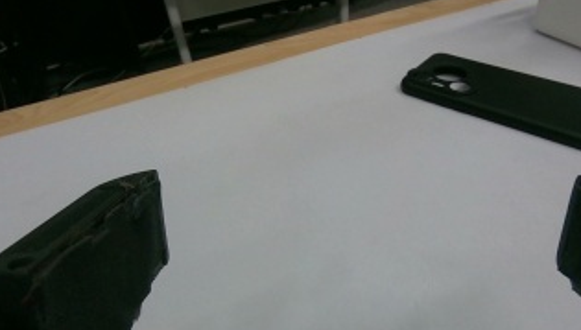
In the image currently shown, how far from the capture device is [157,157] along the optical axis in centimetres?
31.2

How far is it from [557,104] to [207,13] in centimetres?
160.8

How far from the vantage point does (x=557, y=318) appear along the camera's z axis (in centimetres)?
18.0

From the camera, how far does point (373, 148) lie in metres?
0.295

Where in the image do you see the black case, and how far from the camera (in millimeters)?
(511, 98), 310 millimeters

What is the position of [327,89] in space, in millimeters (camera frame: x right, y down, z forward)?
(35, -69, 368)

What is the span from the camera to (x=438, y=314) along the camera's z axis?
19.0cm

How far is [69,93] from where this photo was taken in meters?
1.766

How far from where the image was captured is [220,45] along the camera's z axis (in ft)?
6.769

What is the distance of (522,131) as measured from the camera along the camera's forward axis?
0.293 meters

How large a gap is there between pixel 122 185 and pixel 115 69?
71.58 inches

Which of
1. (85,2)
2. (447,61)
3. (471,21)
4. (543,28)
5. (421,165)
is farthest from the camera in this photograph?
(85,2)

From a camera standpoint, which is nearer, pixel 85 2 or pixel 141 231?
pixel 141 231

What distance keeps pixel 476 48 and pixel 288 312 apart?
1.129ft

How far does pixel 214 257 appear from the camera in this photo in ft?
0.764

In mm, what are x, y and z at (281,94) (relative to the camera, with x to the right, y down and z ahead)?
(-7, -64, 368)

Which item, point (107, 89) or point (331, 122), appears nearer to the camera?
point (331, 122)

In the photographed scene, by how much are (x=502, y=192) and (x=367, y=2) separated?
2.334m
